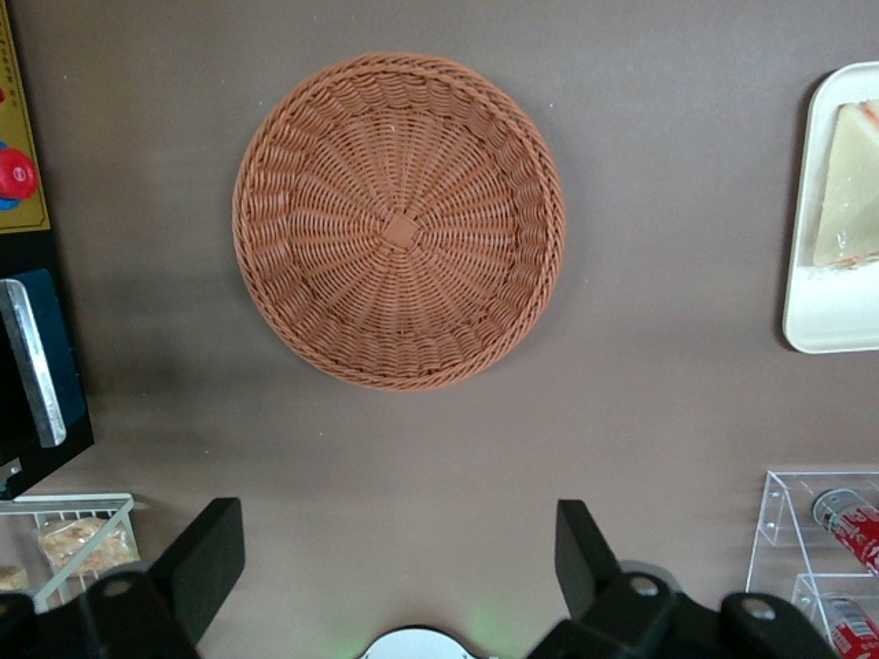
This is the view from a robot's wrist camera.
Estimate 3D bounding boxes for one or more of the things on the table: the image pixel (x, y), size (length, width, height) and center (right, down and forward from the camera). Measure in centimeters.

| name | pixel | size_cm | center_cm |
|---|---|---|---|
| round wicker basket | [398, 220] | [28.3, 28.0, 5.7] | [-3.5, -8.9, 49.2] |

